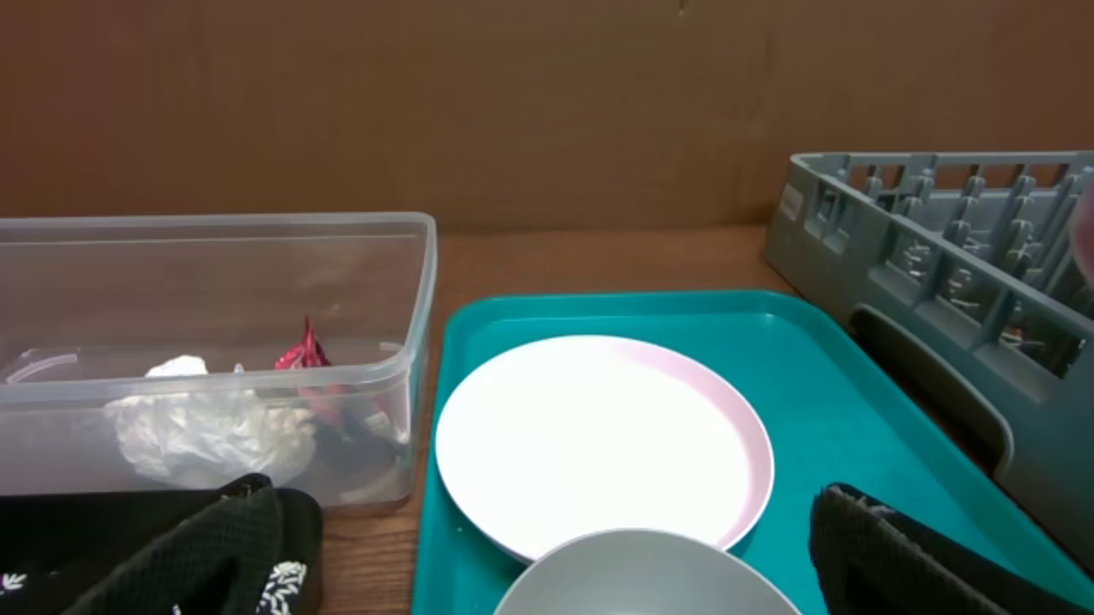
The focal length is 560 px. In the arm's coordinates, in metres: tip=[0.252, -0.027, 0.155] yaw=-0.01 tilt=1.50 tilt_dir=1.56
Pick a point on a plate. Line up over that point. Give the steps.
Plate: pixel (602, 438)
Going straight down, the gripper lands: below the picture
Error right in the picture ≈ 0.039 m
Error up in the picture ≈ 0.182 m
Picture right, in the arm's axes = (cos(yaw), sin(yaw)) = (cos(-0.01), sin(-0.01)) = (1.000, -0.010)
Picture up, in the arm's axes = (-sin(yaw), cos(yaw)) = (0.010, 1.000)
Move = error right × picture right + error up × picture up = 0.039 × (1.000, -0.010) + 0.182 × (0.010, 1.000) = (0.041, 0.182) m
Target = tip + move = (0.252, -0.027) + (0.041, 0.182) = (0.293, 0.155) m
Distance to move = √(0.041² + 0.182²) = 0.187 m
Lined up before the move (within 0.02 m)? 0.187 ≥ 0.02, so no
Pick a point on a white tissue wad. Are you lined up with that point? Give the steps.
White tissue wad: pixel (199, 438)
Going straight down, the gripper lands: below the picture
Error right in the picture ≈ -0.150 m
Error up in the picture ≈ 0.117 m
Picture right, in the arm's axes = (cos(yaw), sin(yaw)) = (cos(-0.01), sin(-0.01)) = (1.000, -0.010)
Picture up, in the arm's axes = (-sin(yaw), cos(yaw)) = (0.010, 1.000)
Move = error right × picture right + error up × picture up = -0.150 × (1.000, -0.010) + 0.117 × (0.010, 1.000) = (-0.149, 0.119) m
Target = tip + move = (0.252, -0.027) + (-0.149, 0.119) = (0.103, 0.092) m
Distance to move = √((-0.149)² + 0.119²) = 0.191 m
Lined up (within 0.02 m)? 0.191 ≥ 0.02, so no
